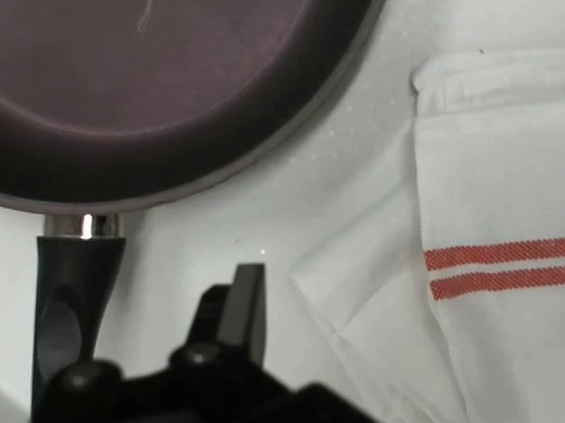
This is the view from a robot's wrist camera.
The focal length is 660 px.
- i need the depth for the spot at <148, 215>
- 37.6 centimeters
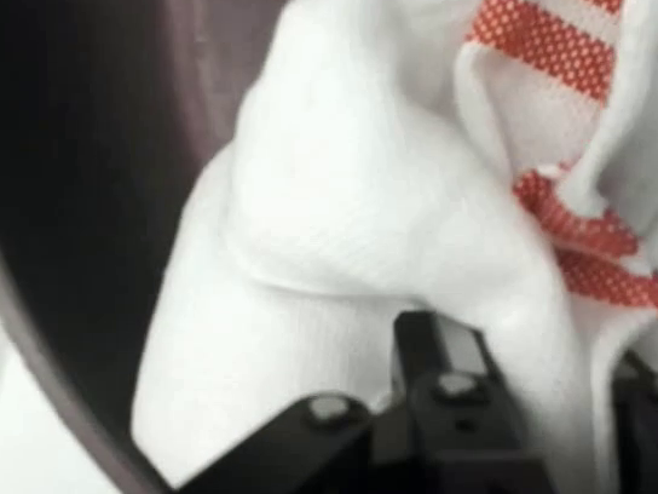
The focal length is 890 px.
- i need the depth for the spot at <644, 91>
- 15.5 centimeters
